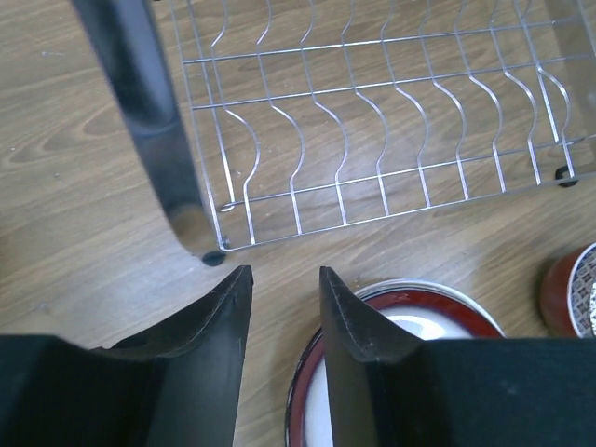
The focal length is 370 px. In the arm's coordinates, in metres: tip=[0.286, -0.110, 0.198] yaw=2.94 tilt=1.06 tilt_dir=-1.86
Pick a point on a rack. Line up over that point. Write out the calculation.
Rack: at (342, 112)
Going straight down, the gripper lands at: (262, 285)
Error right in the image ≈ 0.075 m
Error up in the image ≈ 0.171 m
Image right, in the arm's axes = (cos(yaw), sin(yaw)) = (cos(2.94), sin(2.94)) = (-0.980, 0.200)
Image up, in the arm's axes = (-sin(yaw), cos(yaw)) = (-0.200, -0.980)
Move = error right × image right + error up × image up = 0.075 × (-0.980, 0.200) + 0.171 × (-0.200, -0.980) = (-0.108, -0.153) m
Goal = tip + move = (0.286, -0.110) + (-0.108, -0.153) = (0.178, -0.263) m
Length of the move = √((-0.108)² + (-0.153)²) = 0.187 m
Lined up to begin with (within 0.02 m)? 0.187 ≥ 0.02, so no
